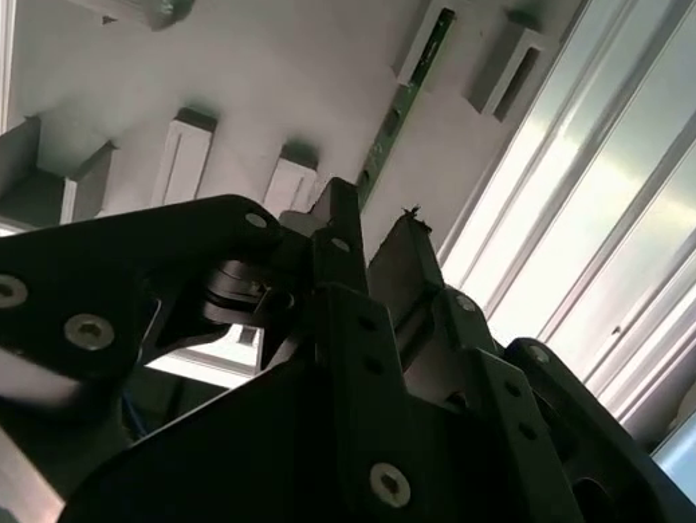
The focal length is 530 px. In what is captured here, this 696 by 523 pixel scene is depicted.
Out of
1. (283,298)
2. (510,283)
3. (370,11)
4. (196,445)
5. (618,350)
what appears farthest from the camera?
(618,350)

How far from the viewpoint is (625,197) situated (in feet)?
0.859

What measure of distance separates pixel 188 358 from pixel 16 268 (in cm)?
24.9

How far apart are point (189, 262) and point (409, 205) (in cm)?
17.3

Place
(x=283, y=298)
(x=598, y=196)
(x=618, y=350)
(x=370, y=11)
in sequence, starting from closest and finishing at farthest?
(x=283, y=298) → (x=370, y=11) → (x=598, y=196) → (x=618, y=350)

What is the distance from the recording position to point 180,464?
63 millimetres

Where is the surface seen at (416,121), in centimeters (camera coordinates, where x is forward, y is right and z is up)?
(23.1, 3.0, 6.1)

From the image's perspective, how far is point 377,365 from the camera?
0.082 meters

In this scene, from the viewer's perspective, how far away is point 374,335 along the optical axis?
8.8 centimetres

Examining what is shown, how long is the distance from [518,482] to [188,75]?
201mm

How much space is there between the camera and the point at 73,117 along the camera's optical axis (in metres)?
0.226

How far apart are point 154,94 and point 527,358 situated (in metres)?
0.185

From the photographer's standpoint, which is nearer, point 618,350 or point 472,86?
point 472,86

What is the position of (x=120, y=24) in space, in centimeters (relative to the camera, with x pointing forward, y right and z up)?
(20.6, -9.1, 9.4)

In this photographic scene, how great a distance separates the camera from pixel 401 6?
0.679 feet

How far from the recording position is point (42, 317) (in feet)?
0.220

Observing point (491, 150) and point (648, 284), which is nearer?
point (491, 150)

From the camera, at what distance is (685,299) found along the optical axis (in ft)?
0.968

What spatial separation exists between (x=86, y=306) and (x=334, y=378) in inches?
1.40

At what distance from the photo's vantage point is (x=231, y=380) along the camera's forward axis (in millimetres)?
318

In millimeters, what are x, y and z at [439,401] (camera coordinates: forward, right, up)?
(102, 17, -27)

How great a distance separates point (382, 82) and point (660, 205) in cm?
15.4
